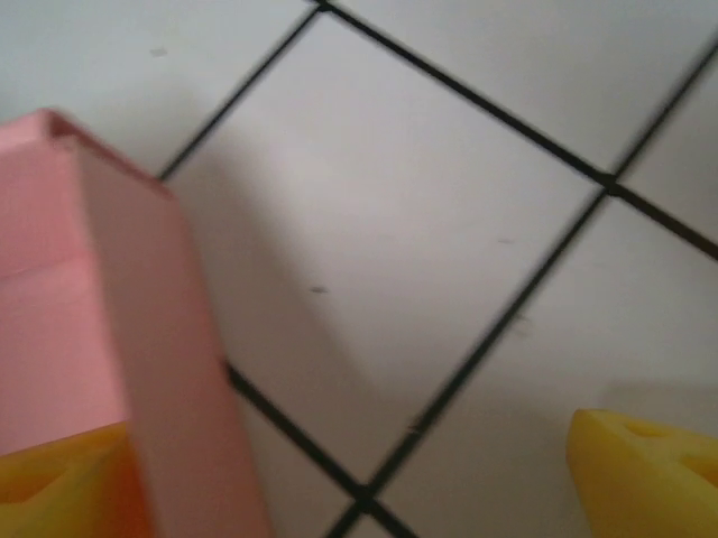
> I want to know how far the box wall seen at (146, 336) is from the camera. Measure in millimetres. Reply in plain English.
The depth of the box wall seen at (146, 336) is 86 millimetres.
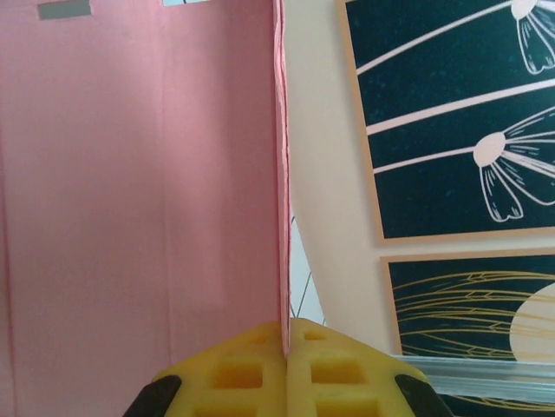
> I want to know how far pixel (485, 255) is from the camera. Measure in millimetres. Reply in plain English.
The depth of pixel (485, 255) is 469 millimetres.
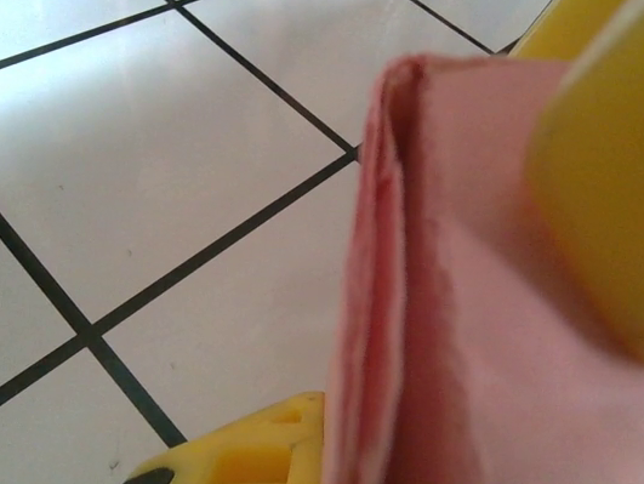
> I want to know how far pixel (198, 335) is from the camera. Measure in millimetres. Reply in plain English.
The depth of pixel (198, 335) is 122 millimetres.
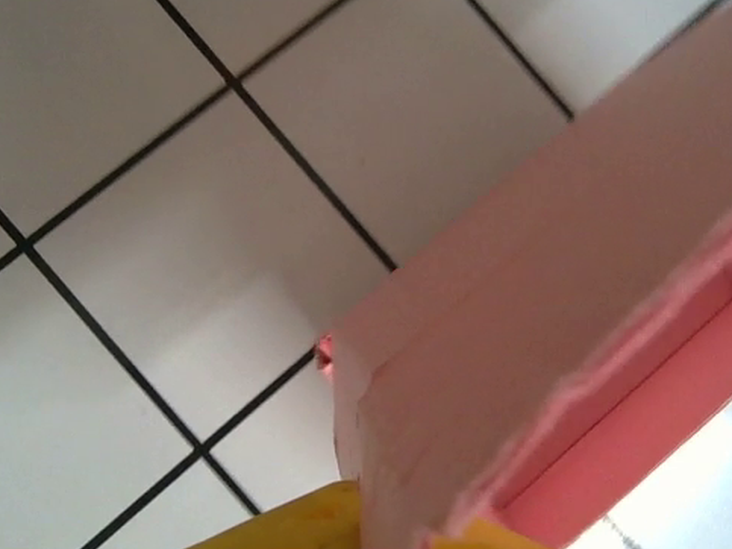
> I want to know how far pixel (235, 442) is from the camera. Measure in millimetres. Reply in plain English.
The depth of pixel (235, 442) is 220 millimetres.
